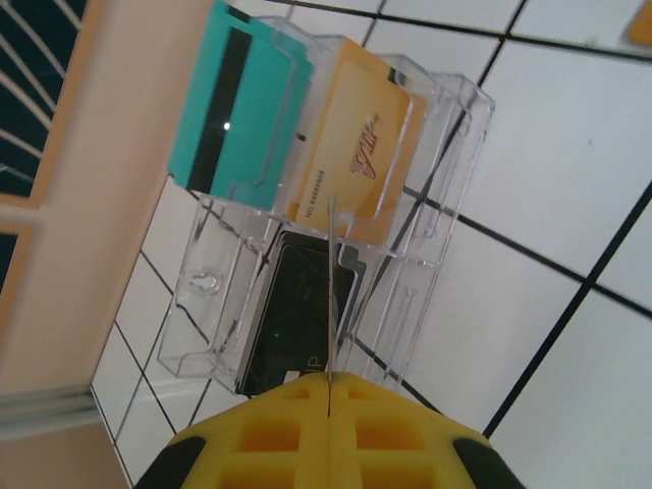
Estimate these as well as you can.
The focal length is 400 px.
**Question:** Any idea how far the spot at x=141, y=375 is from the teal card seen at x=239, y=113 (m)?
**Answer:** 0.346 meters

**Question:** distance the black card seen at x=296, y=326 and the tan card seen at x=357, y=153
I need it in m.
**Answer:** 0.097 meters

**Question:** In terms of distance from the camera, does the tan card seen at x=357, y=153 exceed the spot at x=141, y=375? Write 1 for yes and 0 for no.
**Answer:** 0

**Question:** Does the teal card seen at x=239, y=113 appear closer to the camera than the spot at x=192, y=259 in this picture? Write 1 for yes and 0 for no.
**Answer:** 1

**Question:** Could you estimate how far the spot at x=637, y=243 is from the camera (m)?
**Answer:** 0.173 meters

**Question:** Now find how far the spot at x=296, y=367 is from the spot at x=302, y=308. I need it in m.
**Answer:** 0.036 meters

